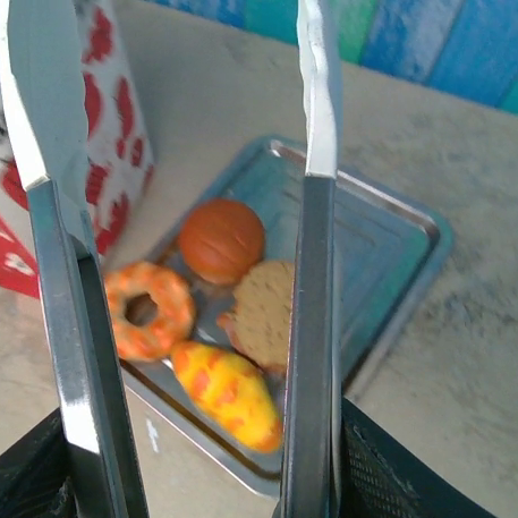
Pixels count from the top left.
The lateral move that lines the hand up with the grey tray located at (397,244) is 211 millimetres right.
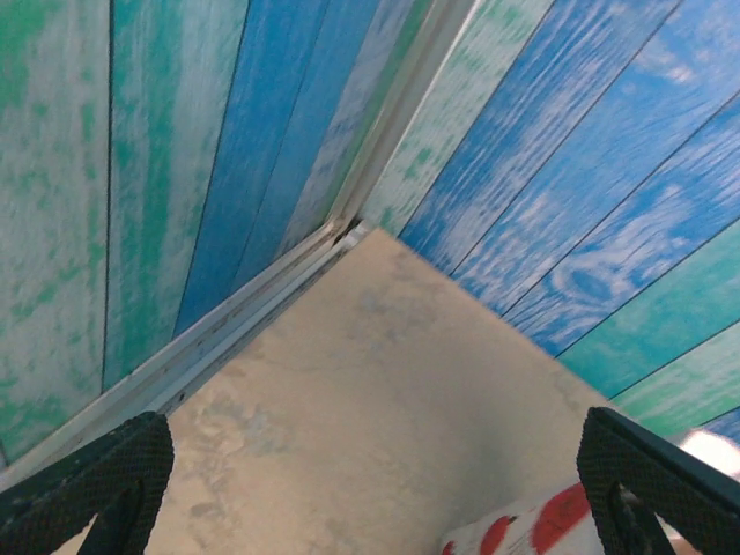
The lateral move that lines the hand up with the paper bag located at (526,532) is 94 millimetres right.
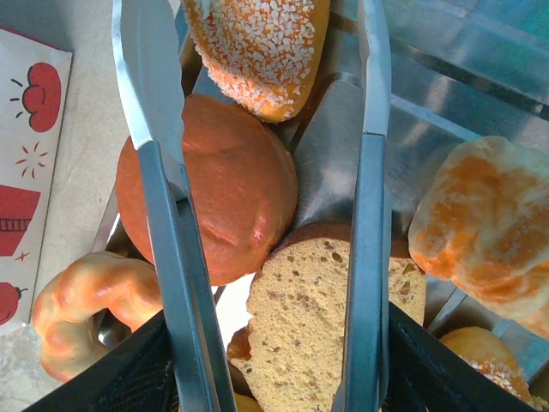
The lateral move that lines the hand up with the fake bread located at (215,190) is 28 millimetres left.
